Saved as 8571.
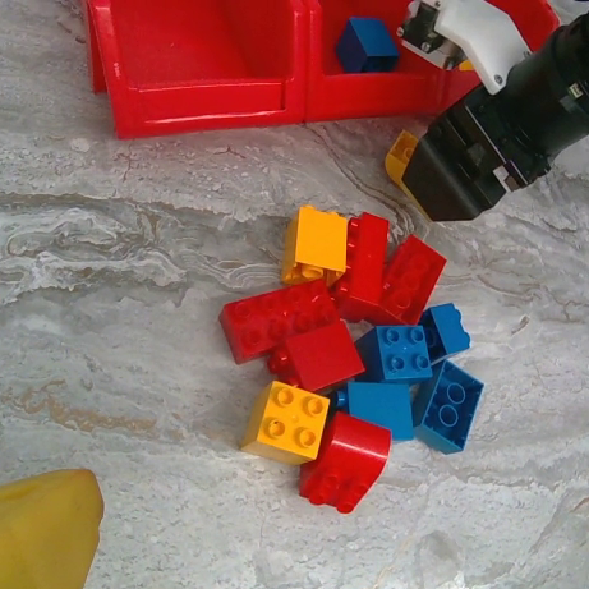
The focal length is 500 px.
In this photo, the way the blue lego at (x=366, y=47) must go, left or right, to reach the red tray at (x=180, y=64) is left.
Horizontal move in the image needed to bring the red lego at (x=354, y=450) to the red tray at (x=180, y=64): left.
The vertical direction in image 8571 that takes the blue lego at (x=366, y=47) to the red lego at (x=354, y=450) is down.
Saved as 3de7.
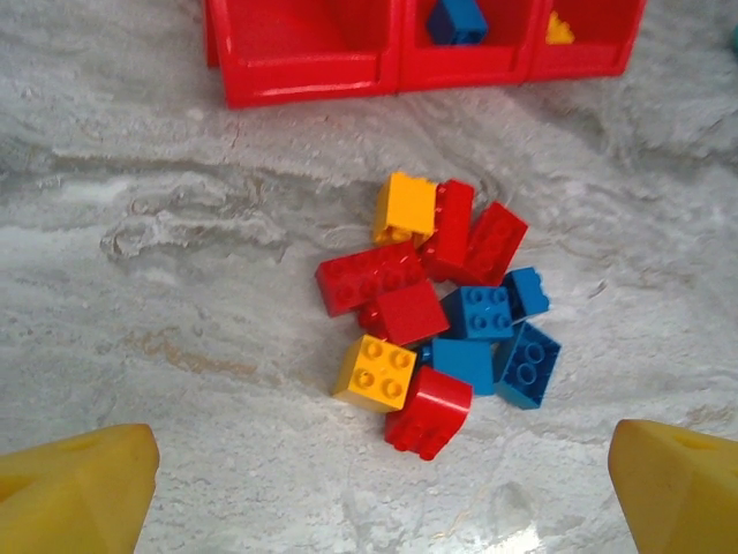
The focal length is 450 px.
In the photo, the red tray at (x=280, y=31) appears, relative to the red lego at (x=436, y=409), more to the left.
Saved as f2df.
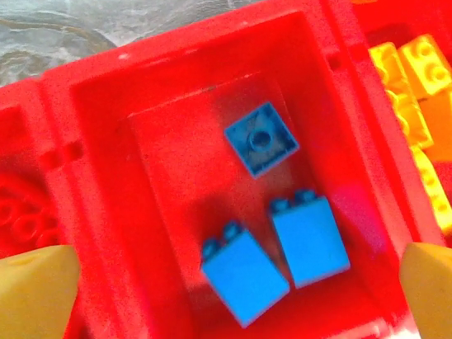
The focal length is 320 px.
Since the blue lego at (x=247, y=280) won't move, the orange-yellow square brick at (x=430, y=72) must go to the left in the image to meet it.
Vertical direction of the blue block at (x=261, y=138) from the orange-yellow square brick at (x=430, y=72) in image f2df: down
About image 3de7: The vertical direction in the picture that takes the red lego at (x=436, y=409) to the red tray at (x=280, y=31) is up.
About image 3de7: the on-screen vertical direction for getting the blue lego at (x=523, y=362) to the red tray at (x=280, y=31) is up
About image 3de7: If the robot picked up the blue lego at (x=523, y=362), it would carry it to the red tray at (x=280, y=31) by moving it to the left in the frame.
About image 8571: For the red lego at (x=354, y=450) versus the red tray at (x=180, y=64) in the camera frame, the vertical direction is down.
